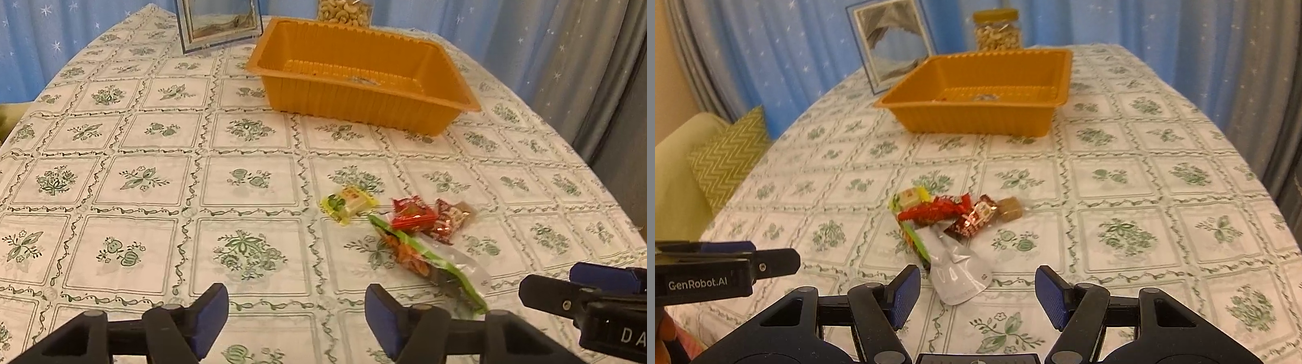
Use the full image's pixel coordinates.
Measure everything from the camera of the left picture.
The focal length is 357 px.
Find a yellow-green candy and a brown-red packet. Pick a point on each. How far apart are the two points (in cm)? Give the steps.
Yellow-green candy: pixel (350, 202), depth ~ 30.1 cm
Brown-red packet: pixel (450, 217), depth ~ 29.0 cm
Offset in the image plane ~ 8.9 cm
Depth offset = 30.1 - 29.0 = 1.1 cm
Total distance = sqrt(offset in the image plane**2 + depth offset**2) = sqrt(8.9**2 + 1.1**2) = 9.0 cm
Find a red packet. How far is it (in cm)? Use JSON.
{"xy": [411, 213], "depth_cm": 28.9}
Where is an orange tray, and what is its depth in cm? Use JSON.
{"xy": [368, 99], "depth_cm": 38.5}
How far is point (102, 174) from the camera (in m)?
0.313
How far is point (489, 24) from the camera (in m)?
0.891
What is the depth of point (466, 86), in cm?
40.5
